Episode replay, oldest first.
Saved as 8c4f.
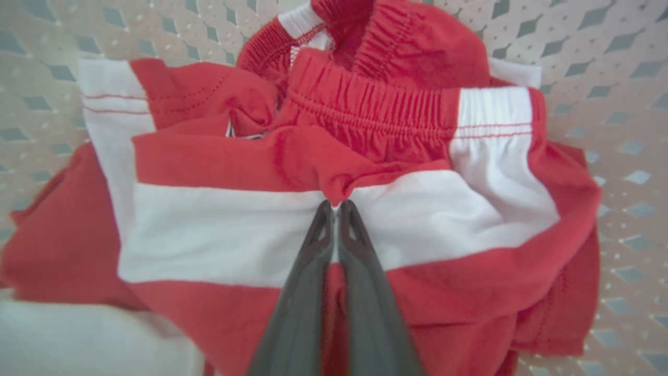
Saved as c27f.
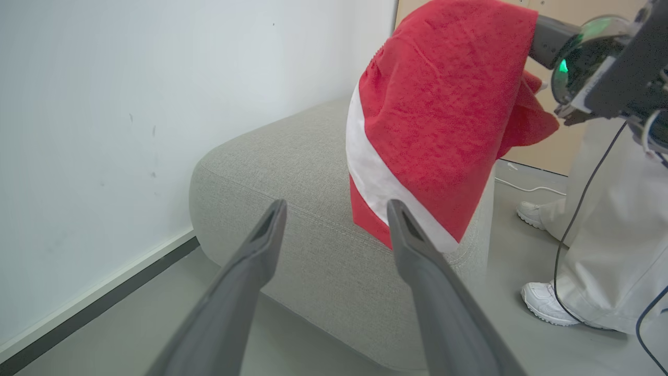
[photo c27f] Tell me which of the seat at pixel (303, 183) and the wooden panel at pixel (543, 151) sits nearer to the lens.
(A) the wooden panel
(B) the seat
B
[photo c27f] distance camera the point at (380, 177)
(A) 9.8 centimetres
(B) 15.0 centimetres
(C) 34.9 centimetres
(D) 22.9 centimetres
D
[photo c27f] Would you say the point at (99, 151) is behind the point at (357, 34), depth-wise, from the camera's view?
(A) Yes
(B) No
B
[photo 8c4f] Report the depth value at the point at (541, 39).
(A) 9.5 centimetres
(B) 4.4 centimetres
A
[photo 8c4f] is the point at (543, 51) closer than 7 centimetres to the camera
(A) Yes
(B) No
B
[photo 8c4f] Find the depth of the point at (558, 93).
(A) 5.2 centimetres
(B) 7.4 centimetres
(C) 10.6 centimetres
C
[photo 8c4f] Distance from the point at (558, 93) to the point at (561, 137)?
2.2 centimetres
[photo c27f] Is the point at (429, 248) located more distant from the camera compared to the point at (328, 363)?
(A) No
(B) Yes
A
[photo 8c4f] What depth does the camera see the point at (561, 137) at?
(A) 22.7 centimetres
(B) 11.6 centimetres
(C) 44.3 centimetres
B
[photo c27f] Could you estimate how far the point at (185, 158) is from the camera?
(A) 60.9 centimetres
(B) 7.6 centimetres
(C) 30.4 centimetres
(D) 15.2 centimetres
A
